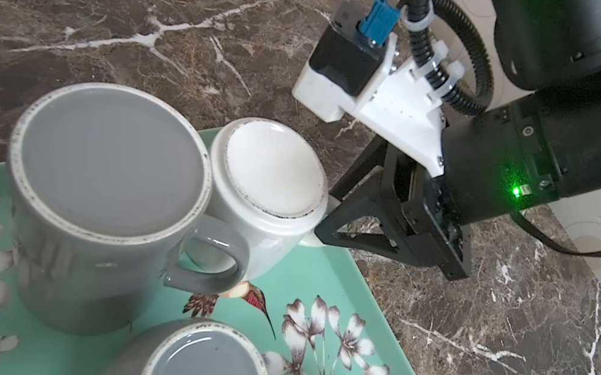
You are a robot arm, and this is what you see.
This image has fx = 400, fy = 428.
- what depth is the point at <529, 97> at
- 20.5 cm
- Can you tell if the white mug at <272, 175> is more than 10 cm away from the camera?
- yep
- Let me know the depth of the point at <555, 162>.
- 19.1 cm
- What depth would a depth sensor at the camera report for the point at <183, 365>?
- 15.6 cm
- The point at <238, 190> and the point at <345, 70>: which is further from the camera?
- the point at <238, 190>
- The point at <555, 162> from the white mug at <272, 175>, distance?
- 15.5 cm
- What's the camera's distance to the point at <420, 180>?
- 20.9 cm
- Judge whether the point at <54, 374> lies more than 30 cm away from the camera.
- nope
